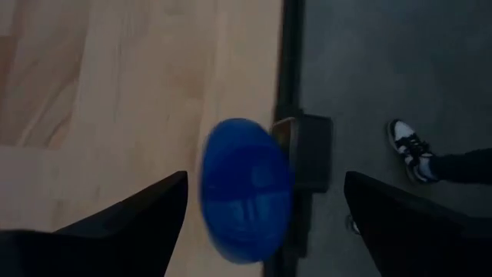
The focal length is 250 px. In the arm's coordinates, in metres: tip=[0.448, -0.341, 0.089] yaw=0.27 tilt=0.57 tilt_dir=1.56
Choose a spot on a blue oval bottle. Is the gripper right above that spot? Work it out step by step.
Blue oval bottle: at (247, 188)
Going straight down, the gripper lands at: (270, 184)
Gap right in the image ≈ -0.011 m
Gap up in the image ≈ -0.002 m
Image right, in the arm's axes = (cos(yaw), sin(yaw)) = (cos(0.27), sin(0.27)) = (0.964, 0.267)
Image up, in the arm's axes = (-sin(yaw), cos(yaw)) = (-0.267, 0.964)
Move = gap right × image right + gap up × image up = -0.011 × (0.964, 0.267) + (-0.002) × (-0.267, 0.964) = (-0.010, -0.005) m
Goal = tip + move = (0.448, -0.341) + (-0.010, -0.005) = (0.438, -0.346) m
Distance to move = √((-0.010)² + (-0.005)²) = 0.011 m
Lined up (within 0.02 m)? 0.011 < 0.02, so yes
